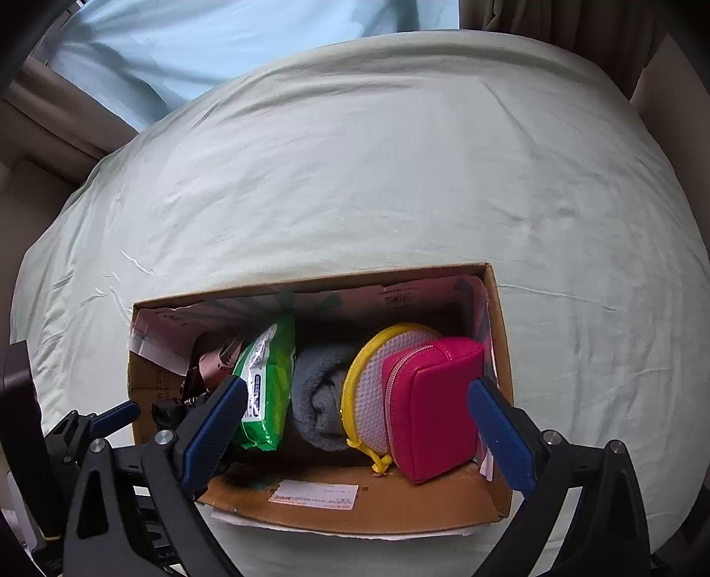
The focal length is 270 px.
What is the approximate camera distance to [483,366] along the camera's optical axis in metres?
0.151

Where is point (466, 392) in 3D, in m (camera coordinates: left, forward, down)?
(-0.068, 0.150, 0.054)

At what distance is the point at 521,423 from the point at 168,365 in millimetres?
283

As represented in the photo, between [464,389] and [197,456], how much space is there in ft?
0.470

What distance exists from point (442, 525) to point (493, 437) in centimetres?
7.6

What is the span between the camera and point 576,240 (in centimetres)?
20.5

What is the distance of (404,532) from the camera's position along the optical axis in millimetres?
108

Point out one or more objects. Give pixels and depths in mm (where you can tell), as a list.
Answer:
- yellow-rimmed mesh pouch (377, 377)
- pale green sheet (355, 177): 275 mm
- green wipes pack (266, 381): 161 mm
- grey cloth (317, 399): 172 mm
- light blue drape (177, 48)
- open cardboard box (498, 320): 132 mm

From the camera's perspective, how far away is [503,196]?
234 mm

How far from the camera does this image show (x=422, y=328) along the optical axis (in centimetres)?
18.1

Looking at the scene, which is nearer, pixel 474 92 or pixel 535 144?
pixel 535 144

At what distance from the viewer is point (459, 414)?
0.151 meters

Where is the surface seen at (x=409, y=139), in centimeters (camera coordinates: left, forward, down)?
(-6.4, 27.1, -19.0)

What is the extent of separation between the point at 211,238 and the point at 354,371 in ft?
0.846

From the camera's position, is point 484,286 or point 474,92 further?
point 474,92

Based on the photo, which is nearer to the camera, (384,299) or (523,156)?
(384,299)

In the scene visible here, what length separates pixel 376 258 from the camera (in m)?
0.250

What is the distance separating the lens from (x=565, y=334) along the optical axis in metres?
0.193
